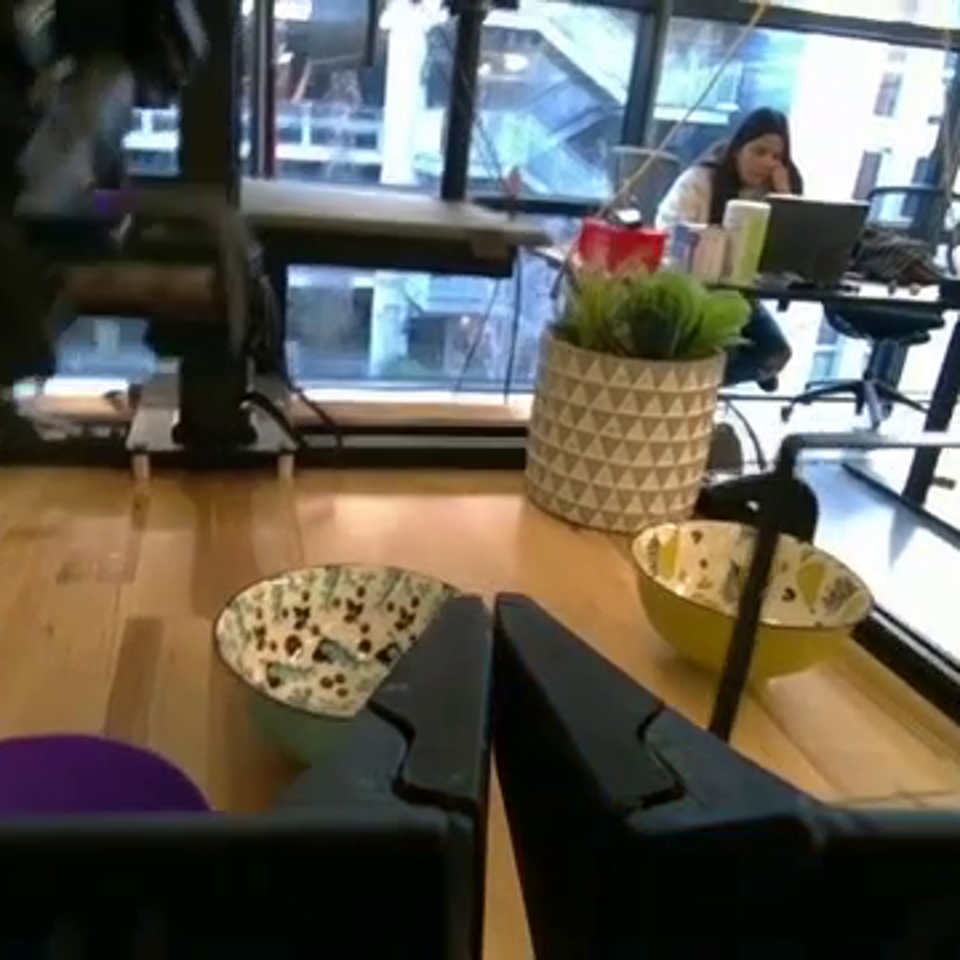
Is the width of the green plant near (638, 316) shorter than 4.3 cm? Return a boolean.
False
left or right: which way must the green plant shift to be centred horizontally in the frame?
Left
